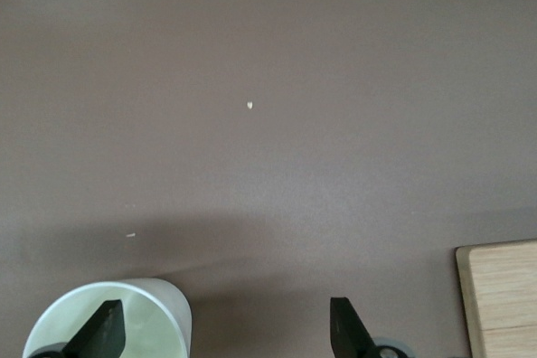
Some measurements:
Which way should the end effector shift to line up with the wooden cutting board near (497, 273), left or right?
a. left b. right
b. right
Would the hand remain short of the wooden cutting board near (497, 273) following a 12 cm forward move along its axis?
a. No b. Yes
a. No
